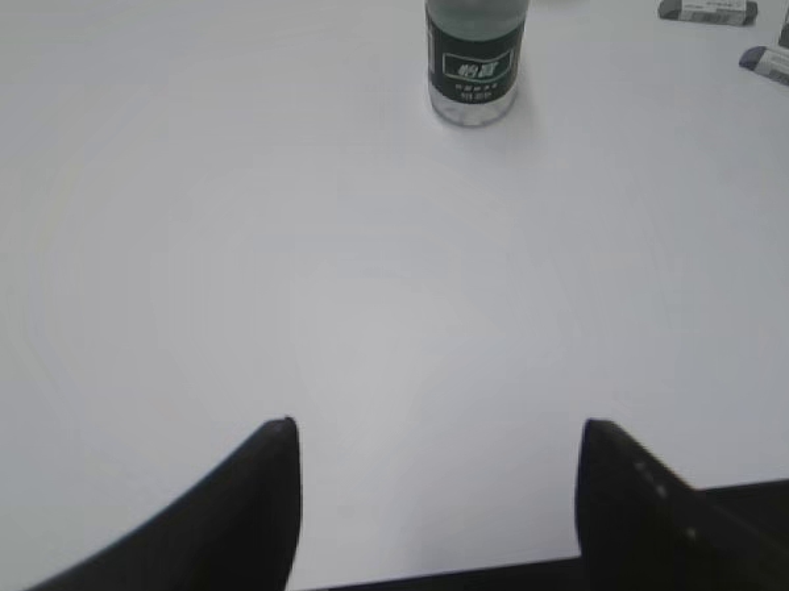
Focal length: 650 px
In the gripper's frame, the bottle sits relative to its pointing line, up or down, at 80 mm up.
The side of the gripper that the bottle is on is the right.
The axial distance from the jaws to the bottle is 292 mm.
